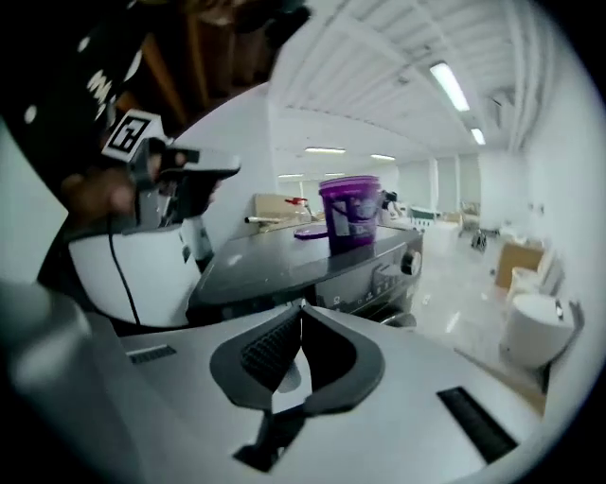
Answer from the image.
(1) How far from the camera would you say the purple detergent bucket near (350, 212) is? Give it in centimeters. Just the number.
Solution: 31.8
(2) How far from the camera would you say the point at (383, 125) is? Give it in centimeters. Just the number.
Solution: 240.8
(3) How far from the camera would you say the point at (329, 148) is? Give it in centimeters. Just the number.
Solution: 338.6
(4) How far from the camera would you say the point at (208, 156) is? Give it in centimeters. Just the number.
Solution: 14.4
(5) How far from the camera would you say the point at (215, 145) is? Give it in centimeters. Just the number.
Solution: 122.0
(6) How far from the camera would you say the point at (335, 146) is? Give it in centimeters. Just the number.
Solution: 340.5
